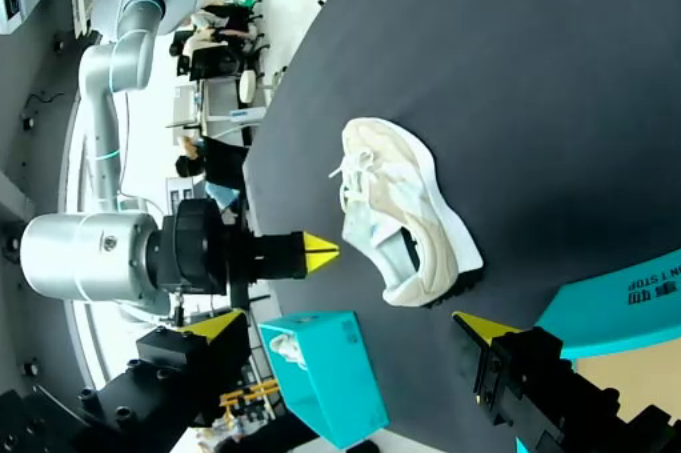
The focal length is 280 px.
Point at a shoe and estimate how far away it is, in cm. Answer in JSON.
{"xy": [400, 223], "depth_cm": 30.3}
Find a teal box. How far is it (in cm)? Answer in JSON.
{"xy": [332, 393], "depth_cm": 48.5}
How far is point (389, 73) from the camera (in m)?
0.401
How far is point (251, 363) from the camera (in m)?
2.377
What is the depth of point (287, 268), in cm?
26.5
